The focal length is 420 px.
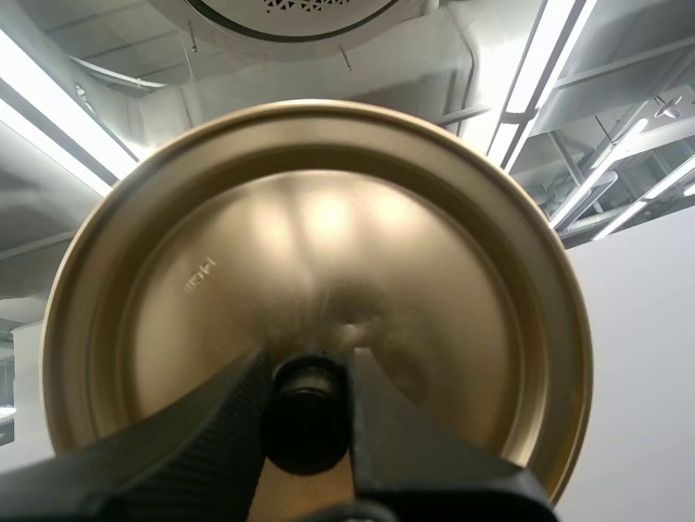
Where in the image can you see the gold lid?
(316, 262)

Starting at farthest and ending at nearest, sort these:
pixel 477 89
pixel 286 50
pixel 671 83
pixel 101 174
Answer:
pixel 671 83 → pixel 477 89 → pixel 101 174 → pixel 286 50

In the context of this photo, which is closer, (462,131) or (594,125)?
(462,131)

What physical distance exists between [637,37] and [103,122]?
96.76 inches

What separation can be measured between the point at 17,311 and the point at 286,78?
8.231ft

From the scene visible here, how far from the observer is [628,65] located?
2.23 m

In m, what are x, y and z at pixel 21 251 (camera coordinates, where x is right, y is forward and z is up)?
(-1.839, 2.302, 0.047)

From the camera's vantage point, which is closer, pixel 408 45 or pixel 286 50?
pixel 286 50

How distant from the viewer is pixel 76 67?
1.84 meters

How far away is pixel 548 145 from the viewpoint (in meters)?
3.93

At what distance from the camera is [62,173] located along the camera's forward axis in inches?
74.26

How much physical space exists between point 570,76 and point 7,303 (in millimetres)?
3663

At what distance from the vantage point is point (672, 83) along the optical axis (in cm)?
252.4

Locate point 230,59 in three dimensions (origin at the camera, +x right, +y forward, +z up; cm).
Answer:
(-59.7, 201.6, 96.5)

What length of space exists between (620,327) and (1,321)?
3745 mm

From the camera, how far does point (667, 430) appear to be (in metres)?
0.42

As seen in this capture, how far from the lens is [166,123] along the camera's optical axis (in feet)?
6.39

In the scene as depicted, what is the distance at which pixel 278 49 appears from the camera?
4.449ft
